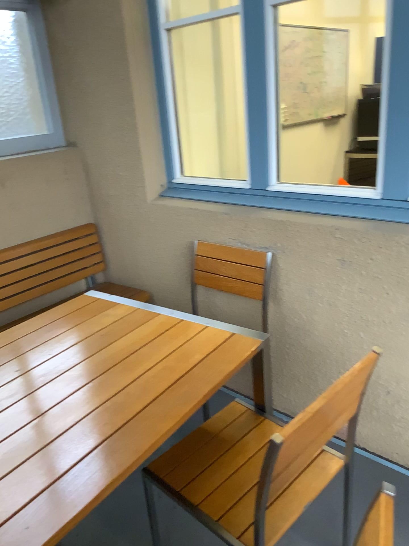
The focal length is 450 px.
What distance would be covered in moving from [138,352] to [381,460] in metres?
0.84

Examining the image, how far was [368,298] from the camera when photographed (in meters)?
1.75

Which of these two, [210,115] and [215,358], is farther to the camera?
[210,115]

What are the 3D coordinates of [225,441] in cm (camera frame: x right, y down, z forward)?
(7, 56, 146)

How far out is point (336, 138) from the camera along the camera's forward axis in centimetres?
409

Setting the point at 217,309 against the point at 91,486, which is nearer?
the point at 91,486

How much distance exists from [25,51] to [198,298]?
1.83 m

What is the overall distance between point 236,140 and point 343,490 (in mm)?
2299

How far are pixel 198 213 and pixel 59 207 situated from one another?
3.05 ft

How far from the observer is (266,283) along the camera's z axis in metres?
2.06

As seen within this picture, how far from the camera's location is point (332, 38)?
379cm

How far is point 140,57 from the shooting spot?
7.40 ft

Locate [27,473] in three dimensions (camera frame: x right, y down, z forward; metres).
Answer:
(-0.40, 0.46, 1.02)

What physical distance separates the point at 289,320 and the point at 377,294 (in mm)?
435

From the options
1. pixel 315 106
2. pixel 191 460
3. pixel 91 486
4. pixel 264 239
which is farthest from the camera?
pixel 315 106

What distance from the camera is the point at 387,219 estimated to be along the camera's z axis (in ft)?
5.67

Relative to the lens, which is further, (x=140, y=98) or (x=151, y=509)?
(x=140, y=98)

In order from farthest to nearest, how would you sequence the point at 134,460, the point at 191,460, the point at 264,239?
the point at 264,239 > the point at 191,460 > the point at 134,460

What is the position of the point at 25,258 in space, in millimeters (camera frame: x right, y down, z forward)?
(-980, -49, 2492)

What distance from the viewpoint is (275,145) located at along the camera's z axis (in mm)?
2033

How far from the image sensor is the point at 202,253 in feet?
7.13

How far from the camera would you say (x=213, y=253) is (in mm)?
2127

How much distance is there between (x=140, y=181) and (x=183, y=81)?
715mm
